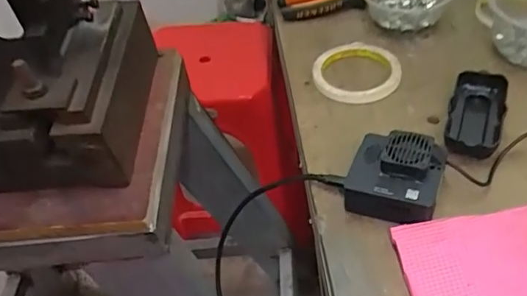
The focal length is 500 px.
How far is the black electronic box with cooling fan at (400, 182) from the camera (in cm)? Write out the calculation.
Endpoints: (345, 176), (442, 176)
True size ≈ 8.6 cm
Size in the image = 442 − 345 = 97 px
Depth = focal length × true size / size in the image = 500 × 8.6 / 97 = 44.3 cm
